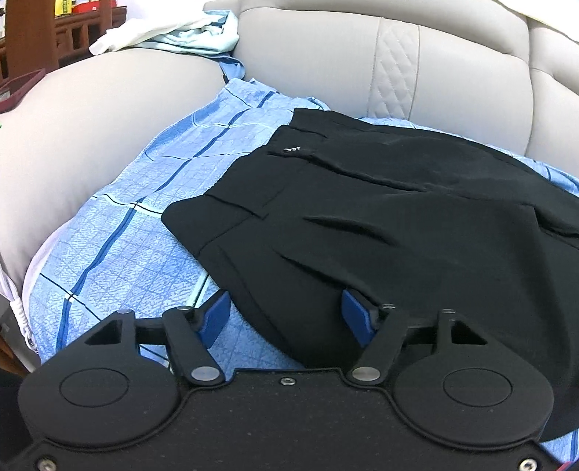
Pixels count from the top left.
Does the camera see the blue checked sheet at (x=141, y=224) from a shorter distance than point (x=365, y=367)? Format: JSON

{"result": false}

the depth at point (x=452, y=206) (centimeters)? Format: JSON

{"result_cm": 20.3}

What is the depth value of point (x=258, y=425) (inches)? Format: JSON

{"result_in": 1.8}

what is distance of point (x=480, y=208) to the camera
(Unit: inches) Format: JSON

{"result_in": 8.0}

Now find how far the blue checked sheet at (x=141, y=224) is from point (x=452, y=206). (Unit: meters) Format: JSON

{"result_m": 0.268}

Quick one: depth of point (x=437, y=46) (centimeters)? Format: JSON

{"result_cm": 37.6}

